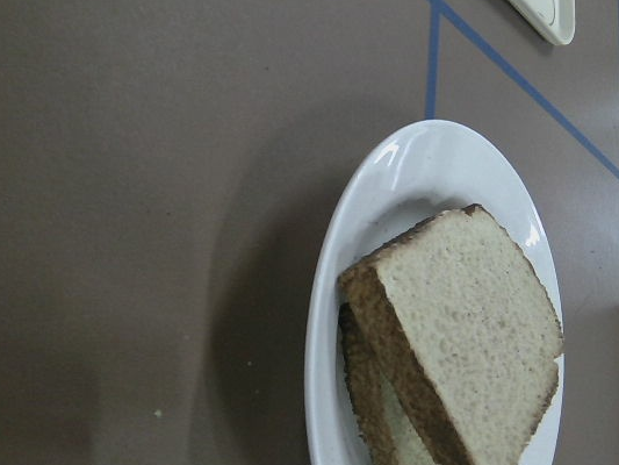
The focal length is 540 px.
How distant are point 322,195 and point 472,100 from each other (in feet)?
0.533

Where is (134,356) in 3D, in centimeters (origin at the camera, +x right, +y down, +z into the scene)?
(-5.6, 4.0, 17.5)

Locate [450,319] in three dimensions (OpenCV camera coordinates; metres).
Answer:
(0.058, 0.036, 0.221)

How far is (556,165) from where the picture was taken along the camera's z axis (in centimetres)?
44.8

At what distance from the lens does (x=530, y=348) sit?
0.261 m

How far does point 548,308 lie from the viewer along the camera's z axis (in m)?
0.289

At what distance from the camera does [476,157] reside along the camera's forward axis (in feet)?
0.893

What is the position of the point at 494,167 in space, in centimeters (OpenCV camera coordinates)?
(9.8, -3.4, 28.4)

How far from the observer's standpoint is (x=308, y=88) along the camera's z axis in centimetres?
24.1

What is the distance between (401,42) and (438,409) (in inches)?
7.68

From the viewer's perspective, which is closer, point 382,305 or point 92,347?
point 92,347

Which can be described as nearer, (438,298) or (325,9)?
(438,298)

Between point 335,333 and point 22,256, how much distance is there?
10.3 centimetres

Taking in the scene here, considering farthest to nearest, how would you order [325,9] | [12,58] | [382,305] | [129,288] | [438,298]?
[325,9] → [438,298] → [382,305] → [129,288] → [12,58]

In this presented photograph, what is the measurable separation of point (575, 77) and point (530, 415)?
376mm

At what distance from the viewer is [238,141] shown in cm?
21.1

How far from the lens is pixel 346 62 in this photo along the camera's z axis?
260 millimetres

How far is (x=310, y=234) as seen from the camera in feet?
0.768

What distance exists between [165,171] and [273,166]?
0.165 feet

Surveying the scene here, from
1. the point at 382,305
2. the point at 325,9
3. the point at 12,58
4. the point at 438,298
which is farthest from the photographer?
the point at 325,9

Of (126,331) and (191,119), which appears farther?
(191,119)

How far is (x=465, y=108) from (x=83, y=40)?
242 millimetres

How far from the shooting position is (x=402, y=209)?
0.236 meters
